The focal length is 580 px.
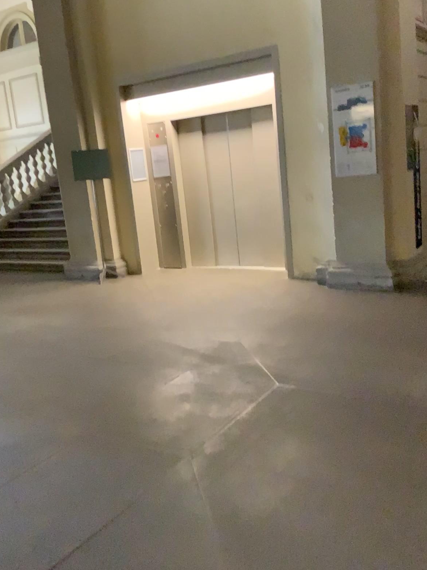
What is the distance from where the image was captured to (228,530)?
2.41m

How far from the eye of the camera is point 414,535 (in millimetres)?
2276

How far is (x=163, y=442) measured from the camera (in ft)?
10.5

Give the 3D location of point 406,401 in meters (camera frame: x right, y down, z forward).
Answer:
(1.12, 0.68, 3.43)

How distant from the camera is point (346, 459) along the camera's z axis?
2.86 metres

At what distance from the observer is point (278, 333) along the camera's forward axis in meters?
4.91

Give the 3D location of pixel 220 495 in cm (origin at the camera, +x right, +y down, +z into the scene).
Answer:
(3, 95, 266)

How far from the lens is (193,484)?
278 centimetres

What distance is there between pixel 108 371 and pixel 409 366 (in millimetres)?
2158

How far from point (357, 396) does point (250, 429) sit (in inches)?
29.0

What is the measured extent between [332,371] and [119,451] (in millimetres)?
1582

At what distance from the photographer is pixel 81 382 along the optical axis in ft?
13.9

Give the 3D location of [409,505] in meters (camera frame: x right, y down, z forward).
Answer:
(0.81, 0.92, 2.46)

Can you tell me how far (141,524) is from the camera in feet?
8.20

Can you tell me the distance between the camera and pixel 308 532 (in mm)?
2350
